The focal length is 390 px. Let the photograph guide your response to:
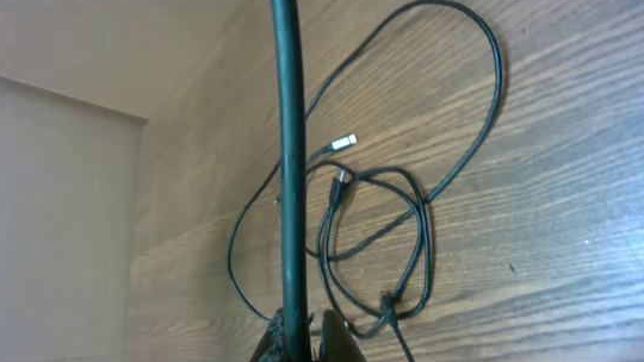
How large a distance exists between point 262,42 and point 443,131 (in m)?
0.39

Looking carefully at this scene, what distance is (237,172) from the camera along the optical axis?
0.61 metres

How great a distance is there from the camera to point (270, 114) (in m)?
0.57

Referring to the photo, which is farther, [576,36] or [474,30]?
[474,30]

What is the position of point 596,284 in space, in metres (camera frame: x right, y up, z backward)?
(0.169, -0.063, -0.236)

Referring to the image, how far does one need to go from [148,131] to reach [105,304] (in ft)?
1.50

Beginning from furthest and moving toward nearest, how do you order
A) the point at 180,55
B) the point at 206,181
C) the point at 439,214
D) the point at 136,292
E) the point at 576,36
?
the point at 136,292 → the point at 180,55 → the point at 206,181 → the point at 439,214 → the point at 576,36

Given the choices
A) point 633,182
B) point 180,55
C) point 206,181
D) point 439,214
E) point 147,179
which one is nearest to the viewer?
point 633,182

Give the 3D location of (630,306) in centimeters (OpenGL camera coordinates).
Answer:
(17.8, -7.3, -22.2)

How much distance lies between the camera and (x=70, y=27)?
0.74m

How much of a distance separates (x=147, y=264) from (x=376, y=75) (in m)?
0.72

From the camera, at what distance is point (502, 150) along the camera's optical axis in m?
0.29

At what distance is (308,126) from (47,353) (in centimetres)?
81.4

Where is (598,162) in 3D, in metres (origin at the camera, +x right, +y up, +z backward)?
(0.176, 0.012, -0.246)

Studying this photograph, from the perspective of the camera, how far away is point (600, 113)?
250 mm

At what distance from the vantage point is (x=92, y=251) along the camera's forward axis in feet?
3.13

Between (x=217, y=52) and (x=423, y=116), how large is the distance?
0.54 m

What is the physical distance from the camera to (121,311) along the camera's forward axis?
0.95 m

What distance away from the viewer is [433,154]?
0.34m

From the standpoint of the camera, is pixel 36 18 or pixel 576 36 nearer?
pixel 576 36

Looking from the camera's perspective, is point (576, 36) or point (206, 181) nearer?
point (576, 36)

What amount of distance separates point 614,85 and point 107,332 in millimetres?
1066

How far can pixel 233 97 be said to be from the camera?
675mm
